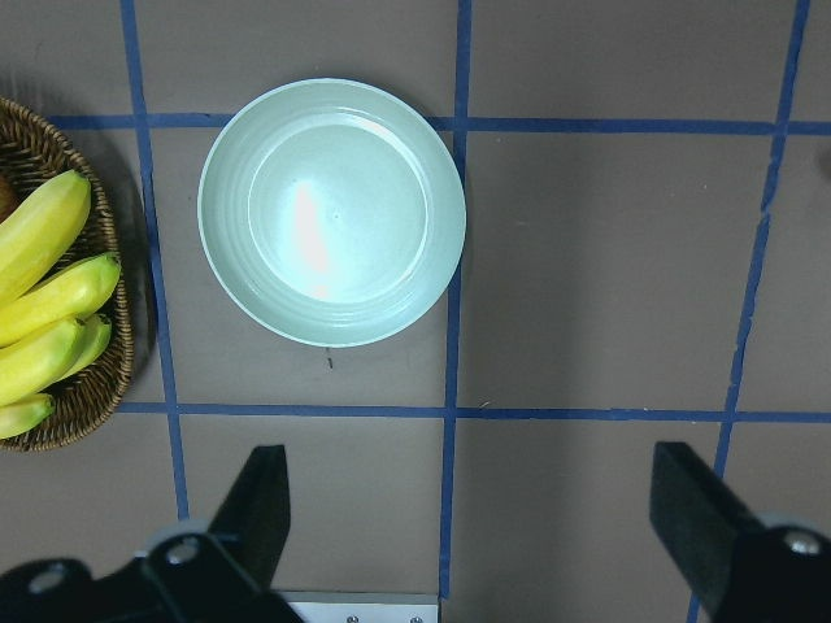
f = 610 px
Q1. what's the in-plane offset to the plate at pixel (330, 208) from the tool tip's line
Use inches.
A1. 3.6 left / 2.0 up

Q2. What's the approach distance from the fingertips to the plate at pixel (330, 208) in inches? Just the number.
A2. 12.8

